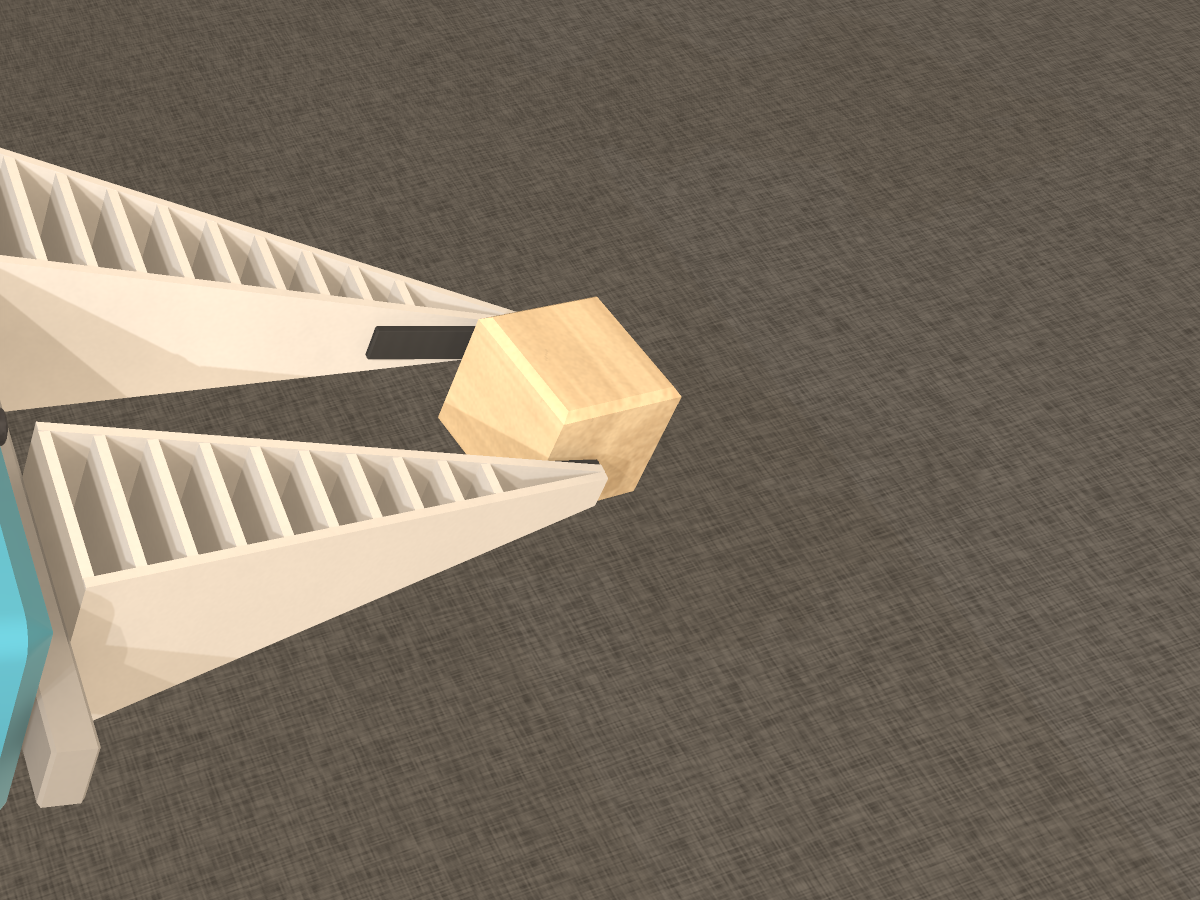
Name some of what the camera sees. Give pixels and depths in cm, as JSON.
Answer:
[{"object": "block", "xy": [560, 392], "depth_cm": 32.5}]

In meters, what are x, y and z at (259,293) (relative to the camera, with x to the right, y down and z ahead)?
(-0.051, -0.023, 0.321)

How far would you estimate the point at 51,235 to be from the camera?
322mm

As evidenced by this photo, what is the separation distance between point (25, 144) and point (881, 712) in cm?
90.4

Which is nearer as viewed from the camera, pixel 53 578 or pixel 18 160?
pixel 53 578

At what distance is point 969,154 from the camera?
172.6 cm

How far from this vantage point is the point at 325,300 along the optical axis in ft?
1.07

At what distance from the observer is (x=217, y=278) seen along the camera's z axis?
1.065 ft

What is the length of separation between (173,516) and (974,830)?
982mm

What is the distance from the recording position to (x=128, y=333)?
0.32 m

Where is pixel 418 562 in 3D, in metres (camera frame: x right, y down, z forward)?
(-0.026, 0.016, 0.309)

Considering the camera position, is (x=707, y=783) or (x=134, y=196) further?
(x=707, y=783)

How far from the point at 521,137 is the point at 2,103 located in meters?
0.45

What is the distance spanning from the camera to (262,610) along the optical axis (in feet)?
0.95

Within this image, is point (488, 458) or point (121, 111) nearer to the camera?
point (488, 458)

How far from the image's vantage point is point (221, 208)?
1.68 m

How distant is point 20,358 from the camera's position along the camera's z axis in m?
0.31

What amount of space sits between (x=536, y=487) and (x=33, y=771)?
0.293 feet
